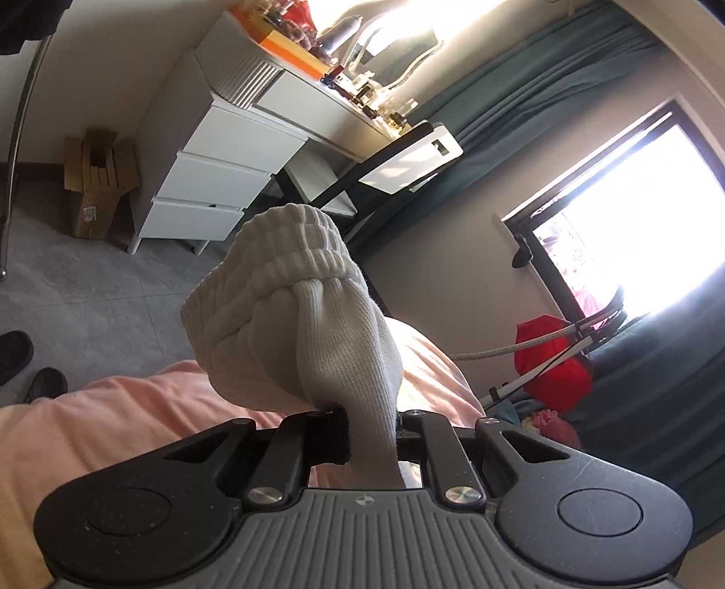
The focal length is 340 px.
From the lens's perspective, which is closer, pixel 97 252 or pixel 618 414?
pixel 97 252

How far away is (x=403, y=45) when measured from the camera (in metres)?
1.059

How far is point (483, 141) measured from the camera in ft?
4.783

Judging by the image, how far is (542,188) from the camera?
145.0 cm

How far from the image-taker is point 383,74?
46.22 inches

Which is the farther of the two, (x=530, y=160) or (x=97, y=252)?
(x=530, y=160)

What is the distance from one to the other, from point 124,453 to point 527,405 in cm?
153.3

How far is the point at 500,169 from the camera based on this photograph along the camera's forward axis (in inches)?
59.94

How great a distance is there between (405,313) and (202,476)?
179.9cm

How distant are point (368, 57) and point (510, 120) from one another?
0.779 metres

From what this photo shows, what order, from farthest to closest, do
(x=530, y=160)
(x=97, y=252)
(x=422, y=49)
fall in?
(x=530, y=160) → (x=422, y=49) → (x=97, y=252)

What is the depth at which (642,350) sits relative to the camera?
3.903ft

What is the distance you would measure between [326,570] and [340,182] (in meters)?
1.148

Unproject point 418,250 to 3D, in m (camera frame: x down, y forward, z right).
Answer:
(-0.337, 1.777, 0.280)

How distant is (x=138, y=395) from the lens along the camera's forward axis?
0.228 meters

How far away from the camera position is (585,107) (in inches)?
48.54

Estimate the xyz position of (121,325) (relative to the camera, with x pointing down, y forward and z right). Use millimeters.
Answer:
(35, 788, -704)

